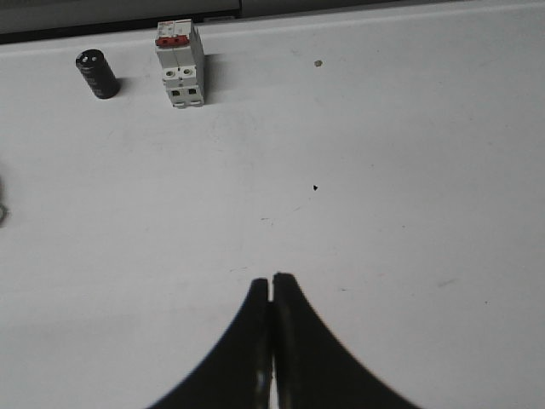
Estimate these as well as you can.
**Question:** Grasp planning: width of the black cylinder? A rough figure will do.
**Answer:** Roughly 28 mm.

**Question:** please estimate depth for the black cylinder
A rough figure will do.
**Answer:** Its depth is about 439 mm.

